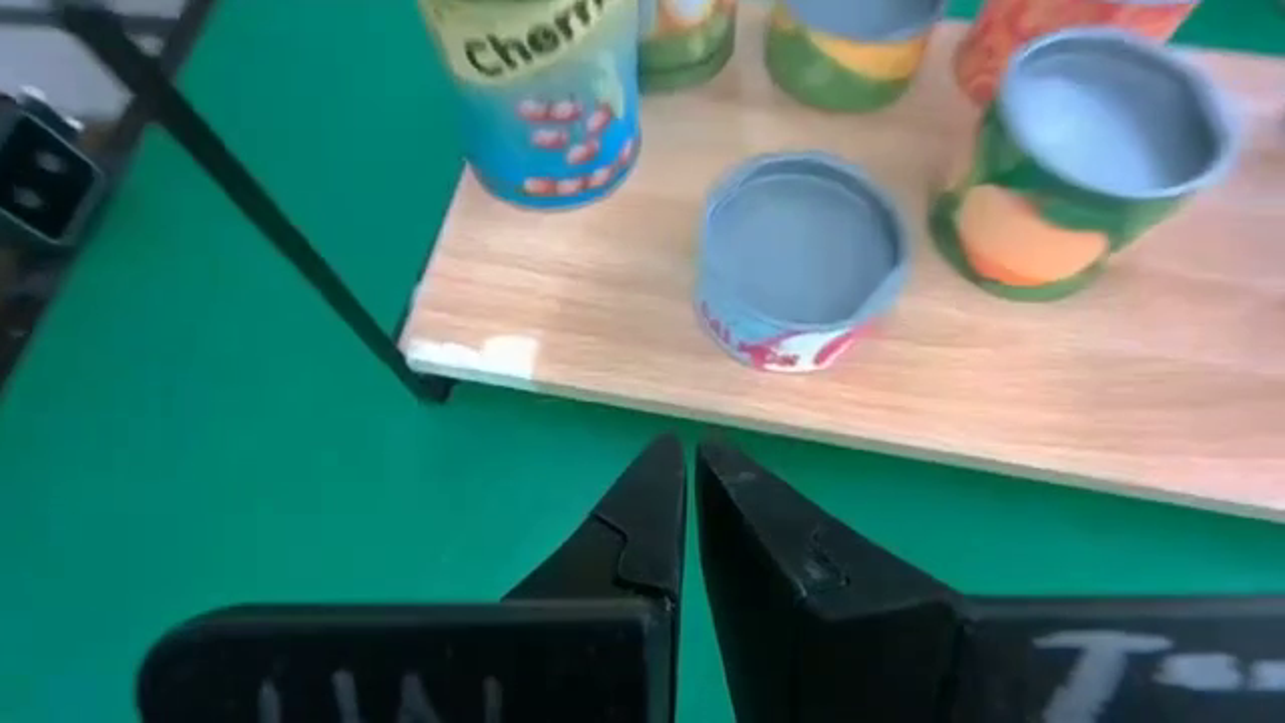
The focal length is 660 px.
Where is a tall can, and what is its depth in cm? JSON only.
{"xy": [537, 53], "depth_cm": 17.4}
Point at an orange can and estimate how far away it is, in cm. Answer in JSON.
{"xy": [996, 39], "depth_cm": 23.8}
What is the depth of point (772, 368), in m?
0.215
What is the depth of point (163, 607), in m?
0.231
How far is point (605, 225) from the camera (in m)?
0.240
